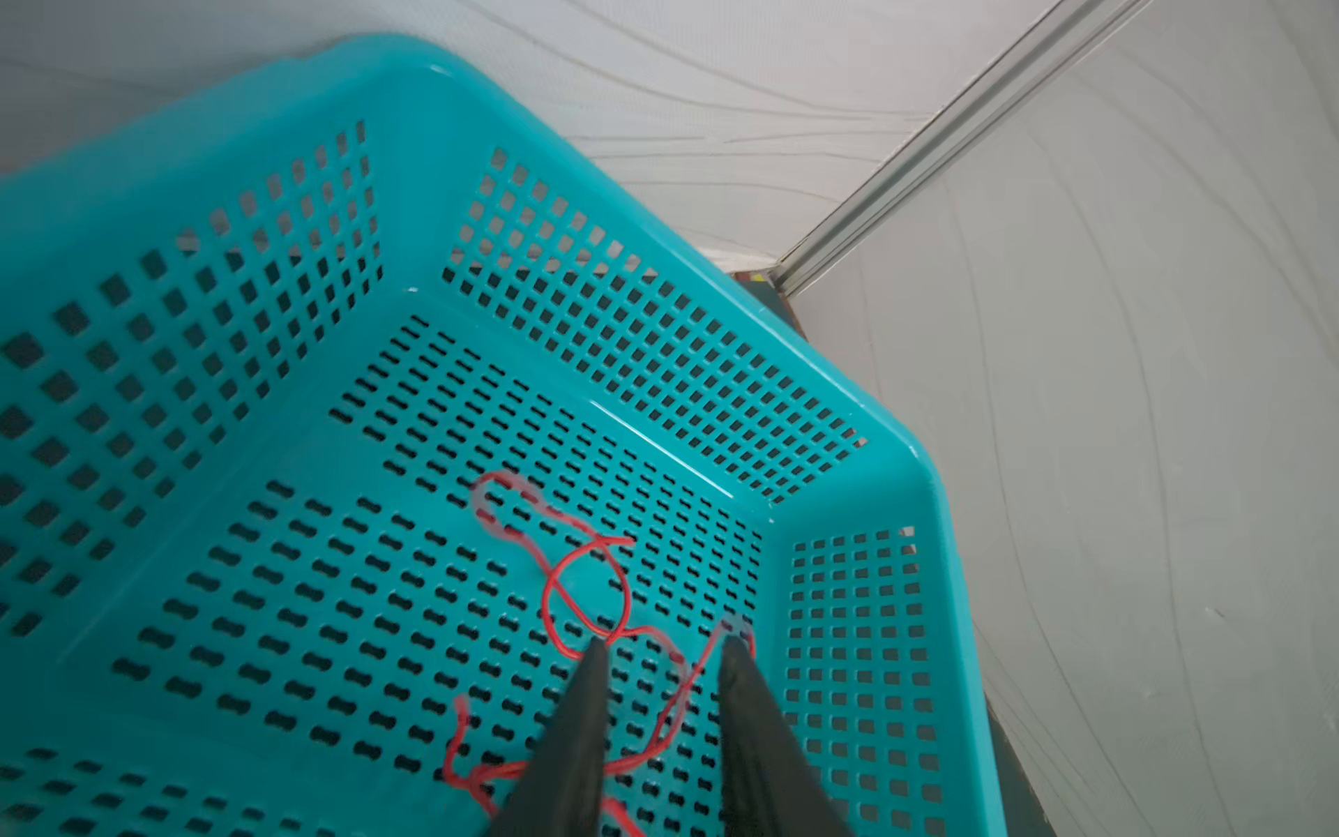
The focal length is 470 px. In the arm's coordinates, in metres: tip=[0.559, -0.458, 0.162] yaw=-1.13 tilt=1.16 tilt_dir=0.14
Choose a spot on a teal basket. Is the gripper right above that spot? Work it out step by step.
Teal basket: pixel (935, 508)
Spot straight below the gripper: (469, 707)
Error right in the picture: about 0.212 m
Error up in the picture: about 0.093 m
Picture right, in the arm's axes = (cos(yaw), sin(yaw)) = (cos(-1.13), sin(-1.13)) = (0.427, -0.904)
Picture up, in the arm's axes = (-sin(yaw), cos(yaw)) = (0.904, 0.427)
Move = error right * picture right + error up * picture up = 0.212 * (0.427, -0.904) + 0.093 * (0.904, 0.427) = (0.175, -0.152) m
Goal = tip + move = (0.559, -0.458) + (0.175, -0.152) = (0.734, -0.610) m
Length of the move = sqrt(0.175^2 + (-0.152)^2) = 0.232 m
Lined up (within 0.02 m)? 0.232 >= 0.02, so no
